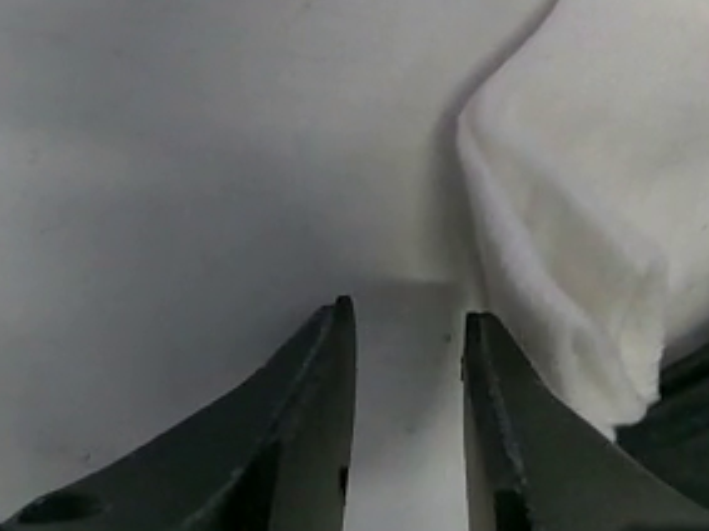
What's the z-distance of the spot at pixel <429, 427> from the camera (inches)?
6.7
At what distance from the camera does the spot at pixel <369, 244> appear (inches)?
6.0
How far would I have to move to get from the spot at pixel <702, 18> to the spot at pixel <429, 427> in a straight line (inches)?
3.3
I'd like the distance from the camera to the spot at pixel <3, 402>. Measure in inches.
5.3
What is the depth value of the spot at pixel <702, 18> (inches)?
6.4
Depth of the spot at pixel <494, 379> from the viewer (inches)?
4.4
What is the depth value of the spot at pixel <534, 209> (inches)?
6.2
